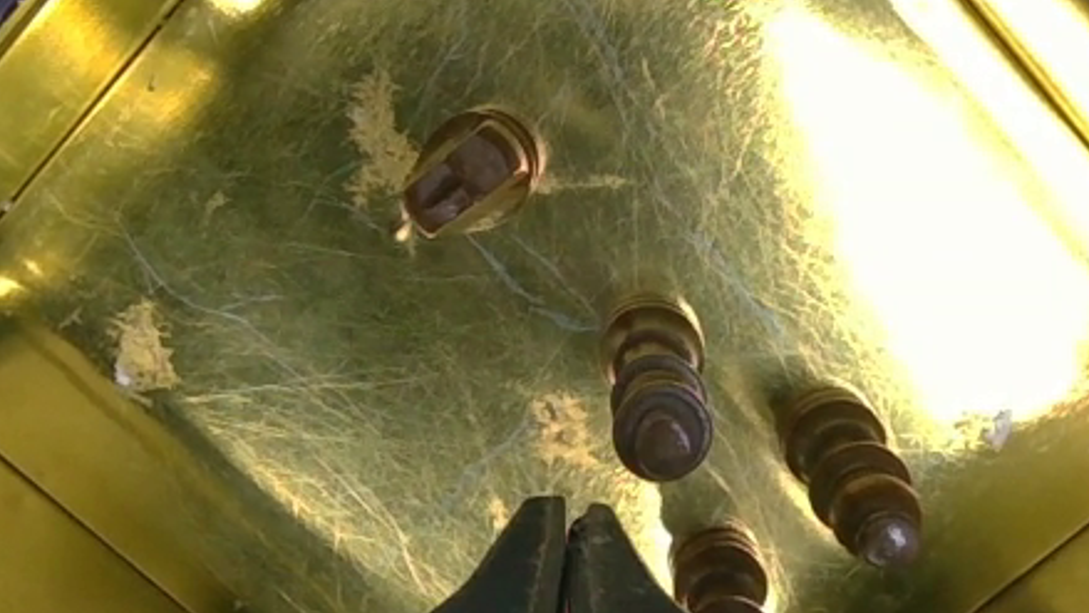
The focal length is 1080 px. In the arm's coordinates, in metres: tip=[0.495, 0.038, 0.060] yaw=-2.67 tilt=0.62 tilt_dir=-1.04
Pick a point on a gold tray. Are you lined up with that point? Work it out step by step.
Gold tray: at (137, 418)
Going straight down, the gripper lands at: (573, 439)
Error right in the picture ~ -0.076 m
Error up in the picture ~ 0.004 m
Picture right, in the arm's axes = (cos(yaw), sin(yaw)) = (cos(-2.67), sin(-2.67)) = (-0.891, -0.454)
Picture up, in the arm's axes = (-sin(yaw), cos(yaw)) = (0.454, -0.891)
Move = error right * picture right + error up * picture up = -0.076 * (-0.891, -0.454) + 0.004 * (0.454, -0.891) = (0.070, 0.031) m
New position = tip + move = (0.495, 0.038) + (0.070, 0.031) = (0.565, 0.069) m
Distance to move = sqrt(0.070**2 + 0.031**2) = 0.077 m
Lined up (within 0.02 m)? 0.077 >= 0.02, so no
